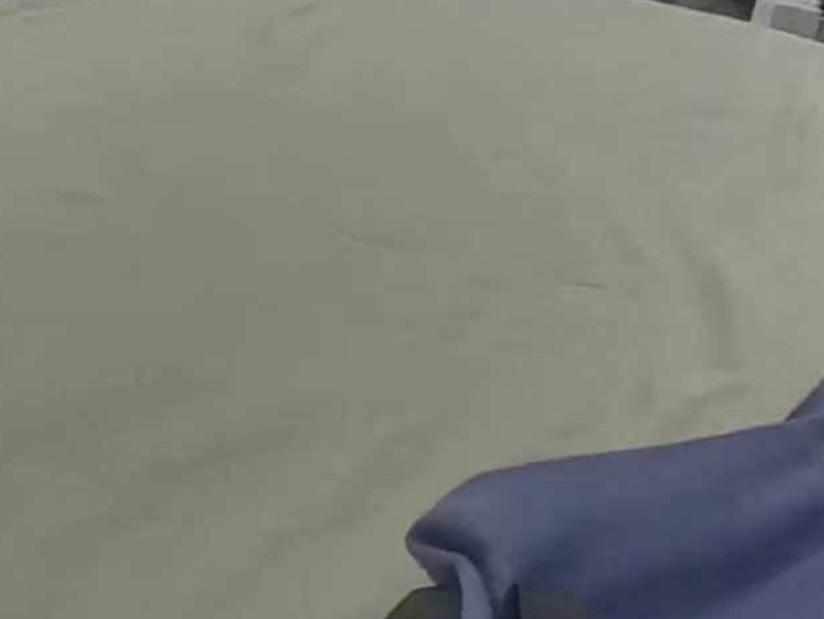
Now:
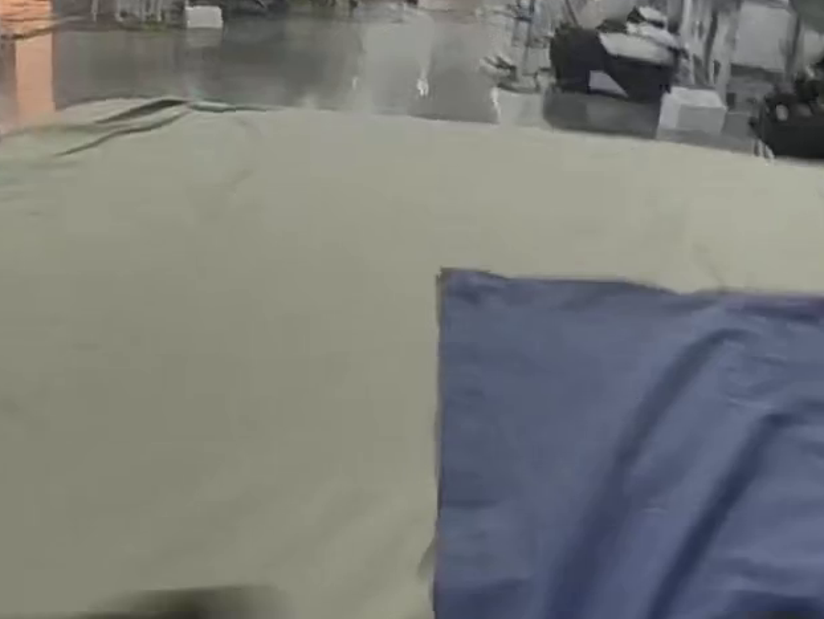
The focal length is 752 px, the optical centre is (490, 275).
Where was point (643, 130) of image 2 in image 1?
[741, 22]
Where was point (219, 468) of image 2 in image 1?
[228, 382]
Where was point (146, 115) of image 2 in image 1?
out of view
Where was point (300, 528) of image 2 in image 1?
[337, 488]
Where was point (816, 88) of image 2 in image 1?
out of view
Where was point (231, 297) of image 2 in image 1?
[274, 146]
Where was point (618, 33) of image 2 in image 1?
out of view
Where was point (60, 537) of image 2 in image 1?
out of view
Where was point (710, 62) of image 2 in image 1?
out of view
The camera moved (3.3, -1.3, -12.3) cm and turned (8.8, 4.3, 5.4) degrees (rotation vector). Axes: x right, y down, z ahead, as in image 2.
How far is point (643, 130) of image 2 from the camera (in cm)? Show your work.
Same point in image 1: (741, 22)
Lens distortion: too large to triangulate
Depth ≈ 359.7 cm
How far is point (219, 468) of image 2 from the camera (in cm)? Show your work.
Same point in image 1: (228, 382)
Lens distortion: too large to triangulate
Depth ≈ 36.2 cm
